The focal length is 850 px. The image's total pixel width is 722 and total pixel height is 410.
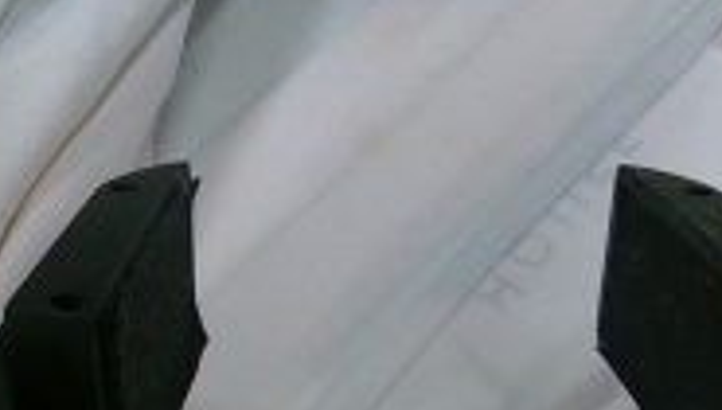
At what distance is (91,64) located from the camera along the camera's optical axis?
196mm

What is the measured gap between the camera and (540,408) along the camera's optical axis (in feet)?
0.527

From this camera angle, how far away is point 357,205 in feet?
0.709

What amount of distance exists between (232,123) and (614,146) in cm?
10.3

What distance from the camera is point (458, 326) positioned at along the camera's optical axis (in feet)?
0.562

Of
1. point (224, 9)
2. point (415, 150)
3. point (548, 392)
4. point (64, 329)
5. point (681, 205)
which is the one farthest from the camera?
point (224, 9)

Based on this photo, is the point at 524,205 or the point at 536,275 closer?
the point at 536,275

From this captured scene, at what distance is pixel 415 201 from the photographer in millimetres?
213

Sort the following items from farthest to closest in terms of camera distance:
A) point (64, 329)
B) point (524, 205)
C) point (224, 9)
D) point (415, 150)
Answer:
point (224, 9)
point (415, 150)
point (524, 205)
point (64, 329)

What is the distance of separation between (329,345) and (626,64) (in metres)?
0.102

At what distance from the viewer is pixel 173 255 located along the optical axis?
101 mm

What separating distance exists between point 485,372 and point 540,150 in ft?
0.225

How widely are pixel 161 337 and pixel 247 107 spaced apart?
14.9 cm

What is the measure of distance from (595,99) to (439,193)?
0.148 ft

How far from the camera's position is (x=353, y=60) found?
236 mm

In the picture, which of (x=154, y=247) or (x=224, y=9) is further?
(x=224, y=9)

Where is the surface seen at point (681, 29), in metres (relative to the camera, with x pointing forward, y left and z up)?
(0.210, -0.078, 0.043)

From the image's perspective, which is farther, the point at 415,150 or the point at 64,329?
the point at 415,150

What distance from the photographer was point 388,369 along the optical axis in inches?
7.12

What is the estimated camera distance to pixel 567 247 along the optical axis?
0.176 meters

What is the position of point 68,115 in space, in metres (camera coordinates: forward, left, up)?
(0.192, 0.067, 0.020)

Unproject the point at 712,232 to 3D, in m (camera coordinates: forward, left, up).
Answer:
(0.090, -0.037, -0.003)

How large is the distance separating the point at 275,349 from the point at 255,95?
0.074 meters
